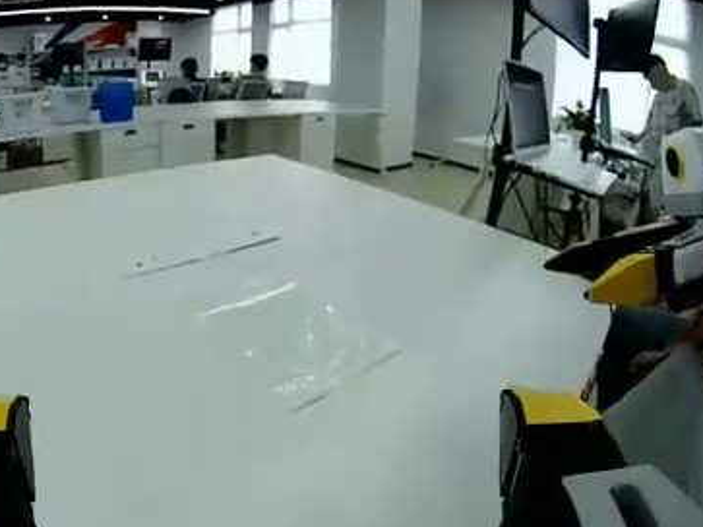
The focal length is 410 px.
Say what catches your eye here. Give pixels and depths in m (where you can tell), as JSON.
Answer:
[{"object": "clear resealable bag", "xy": [301, 336]}, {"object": "thin white strip", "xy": [200, 256], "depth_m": 0.654}, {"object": "white table", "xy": [20, 326], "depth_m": 0.391}]

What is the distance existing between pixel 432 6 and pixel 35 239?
5837 mm

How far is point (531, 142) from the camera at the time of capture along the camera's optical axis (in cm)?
108.4

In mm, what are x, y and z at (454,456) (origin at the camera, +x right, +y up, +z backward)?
(104, -183, -353)

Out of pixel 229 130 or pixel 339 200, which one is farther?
pixel 229 130

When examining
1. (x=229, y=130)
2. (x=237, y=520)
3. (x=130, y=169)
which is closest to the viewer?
(x=237, y=520)

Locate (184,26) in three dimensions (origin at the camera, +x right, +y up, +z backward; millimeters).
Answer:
(-2580, 3844, -5444)

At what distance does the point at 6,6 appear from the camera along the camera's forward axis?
3.786m

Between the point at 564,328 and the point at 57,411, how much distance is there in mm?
663

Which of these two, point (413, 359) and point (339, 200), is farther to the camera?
point (339, 200)

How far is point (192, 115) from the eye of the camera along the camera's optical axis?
8.547 feet

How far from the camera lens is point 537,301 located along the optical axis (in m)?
0.646

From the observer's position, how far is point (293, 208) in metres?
0.934

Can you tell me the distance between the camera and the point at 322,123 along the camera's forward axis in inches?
136.92

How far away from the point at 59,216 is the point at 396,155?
458.5cm

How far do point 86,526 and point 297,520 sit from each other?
0.162 m

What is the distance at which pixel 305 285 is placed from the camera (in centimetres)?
61.5

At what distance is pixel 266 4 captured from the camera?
569.9 centimetres
